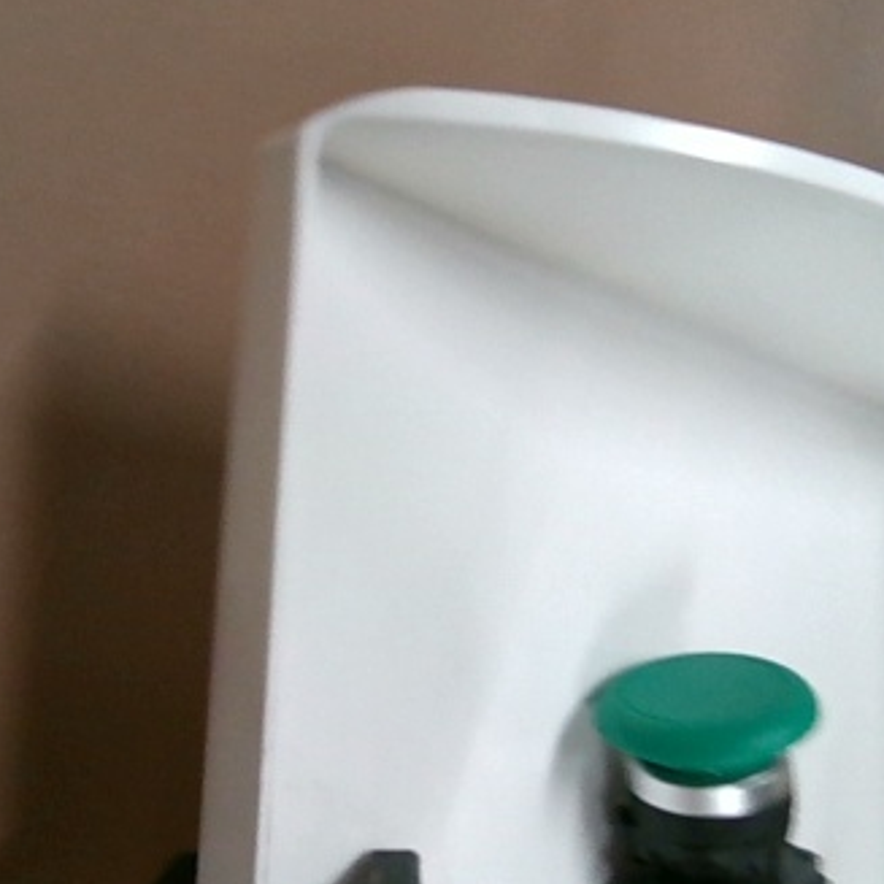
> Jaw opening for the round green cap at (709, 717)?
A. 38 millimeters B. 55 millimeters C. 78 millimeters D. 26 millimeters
A.
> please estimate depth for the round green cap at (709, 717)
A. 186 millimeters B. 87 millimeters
A.
